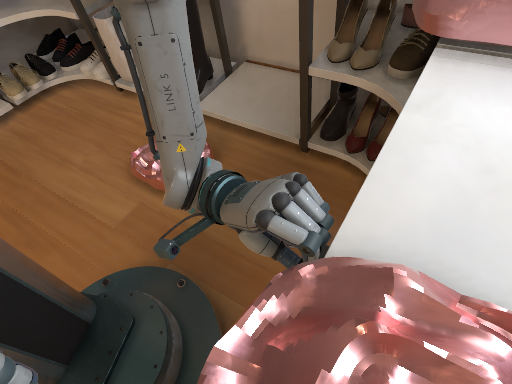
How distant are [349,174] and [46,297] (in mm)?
1006

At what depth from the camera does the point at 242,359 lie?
0.173 m

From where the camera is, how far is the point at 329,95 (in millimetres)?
1413

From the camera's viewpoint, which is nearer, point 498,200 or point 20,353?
point 498,200

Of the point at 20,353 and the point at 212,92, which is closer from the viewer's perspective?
the point at 20,353

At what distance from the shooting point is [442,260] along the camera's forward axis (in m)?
0.231

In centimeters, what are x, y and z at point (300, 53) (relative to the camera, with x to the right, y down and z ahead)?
(13.9, -43.4, 98.4)

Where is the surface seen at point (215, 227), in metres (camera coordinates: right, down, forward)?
(-0.145, 0.127, 1.121)

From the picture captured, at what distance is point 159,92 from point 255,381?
284mm

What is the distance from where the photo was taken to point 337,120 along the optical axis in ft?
3.986

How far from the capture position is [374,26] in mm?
965

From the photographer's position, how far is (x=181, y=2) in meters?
0.303

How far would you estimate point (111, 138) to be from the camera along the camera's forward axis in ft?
4.987

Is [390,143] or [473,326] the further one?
[390,143]

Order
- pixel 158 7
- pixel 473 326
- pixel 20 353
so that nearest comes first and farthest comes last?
pixel 473 326 < pixel 158 7 < pixel 20 353

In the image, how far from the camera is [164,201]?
0.394m

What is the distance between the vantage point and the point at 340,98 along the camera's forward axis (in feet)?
3.974

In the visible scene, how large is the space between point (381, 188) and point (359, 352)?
6.47 inches

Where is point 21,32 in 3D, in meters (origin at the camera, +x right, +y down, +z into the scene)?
(-1.515, -1.030, 2.028)

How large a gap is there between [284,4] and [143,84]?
1267mm

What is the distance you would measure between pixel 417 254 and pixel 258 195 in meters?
0.137

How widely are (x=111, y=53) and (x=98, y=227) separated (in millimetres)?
927

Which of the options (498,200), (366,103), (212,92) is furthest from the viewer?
(212,92)
